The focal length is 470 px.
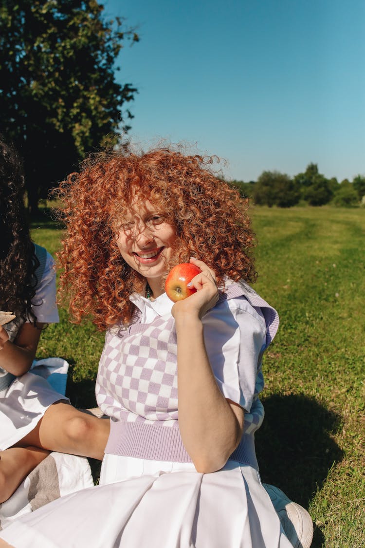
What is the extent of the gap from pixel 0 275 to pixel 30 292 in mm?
186

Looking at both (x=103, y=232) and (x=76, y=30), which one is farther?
(x=76, y=30)

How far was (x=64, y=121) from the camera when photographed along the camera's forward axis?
18703 millimetres

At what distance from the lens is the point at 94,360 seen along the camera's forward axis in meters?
4.30

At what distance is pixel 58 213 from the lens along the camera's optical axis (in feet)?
8.14

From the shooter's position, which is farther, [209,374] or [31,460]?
[31,460]

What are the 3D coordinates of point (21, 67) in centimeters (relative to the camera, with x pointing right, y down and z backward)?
(-658, -844, -1922)

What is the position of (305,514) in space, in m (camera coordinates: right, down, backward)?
(0.55, 1.06, -2.08)

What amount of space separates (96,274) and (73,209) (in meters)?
0.33

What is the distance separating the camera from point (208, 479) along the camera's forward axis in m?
1.61

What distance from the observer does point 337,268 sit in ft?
32.9

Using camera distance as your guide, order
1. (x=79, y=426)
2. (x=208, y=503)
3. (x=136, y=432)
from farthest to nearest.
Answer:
(x=79, y=426), (x=136, y=432), (x=208, y=503)

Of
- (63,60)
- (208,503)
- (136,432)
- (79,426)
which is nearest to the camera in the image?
(208,503)

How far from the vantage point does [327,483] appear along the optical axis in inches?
105

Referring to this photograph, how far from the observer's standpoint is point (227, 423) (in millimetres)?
1563

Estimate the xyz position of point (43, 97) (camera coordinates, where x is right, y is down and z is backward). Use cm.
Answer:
(-556, -707, -1881)

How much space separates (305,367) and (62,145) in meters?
19.1

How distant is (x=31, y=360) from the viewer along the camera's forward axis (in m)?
2.61

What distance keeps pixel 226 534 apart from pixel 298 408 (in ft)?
7.15

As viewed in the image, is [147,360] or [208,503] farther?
[147,360]

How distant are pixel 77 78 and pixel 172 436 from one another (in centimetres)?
1957

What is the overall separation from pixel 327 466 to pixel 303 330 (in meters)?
2.72

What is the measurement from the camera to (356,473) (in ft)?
8.95
